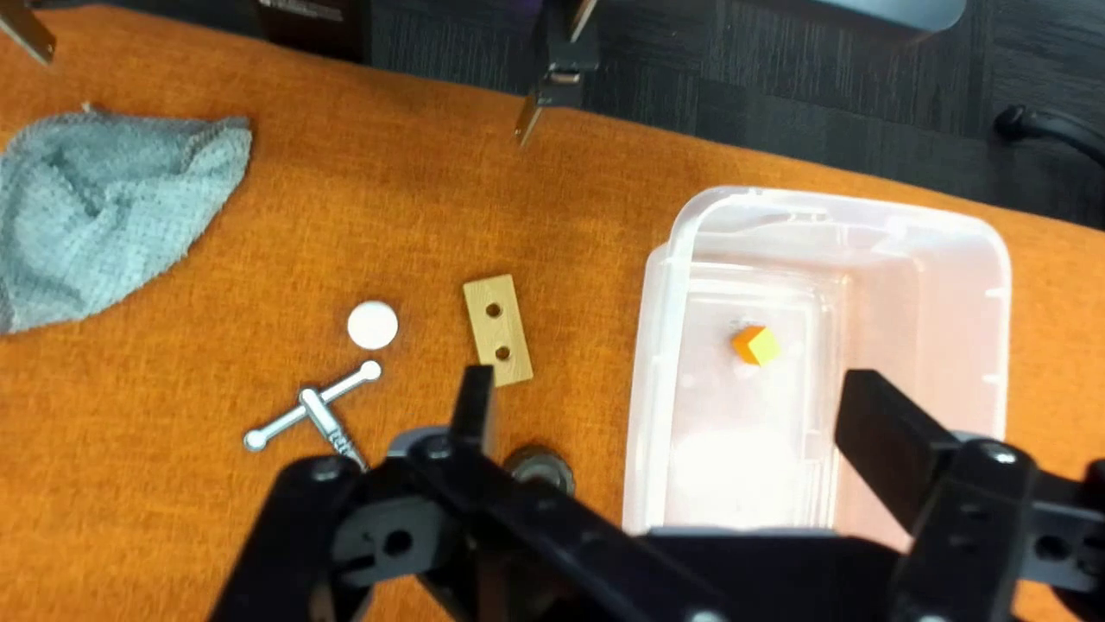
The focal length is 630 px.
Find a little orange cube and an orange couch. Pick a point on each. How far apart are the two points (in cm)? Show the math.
Little orange cube: at (754, 345), depth ≈ 53.2 cm
Orange couch: at (154, 449), depth ≈ 46.1 cm
Gap across the image ≈ 46.4 cm
Depth gap = 53.2 − 46.1 = 7.1 cm
Total distance = √(gap across the image² + depth gap²) = √(46.4² + 7.1²) = 46.9 cm
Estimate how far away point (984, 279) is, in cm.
47.1
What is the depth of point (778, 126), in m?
1.09
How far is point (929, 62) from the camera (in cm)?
116.9
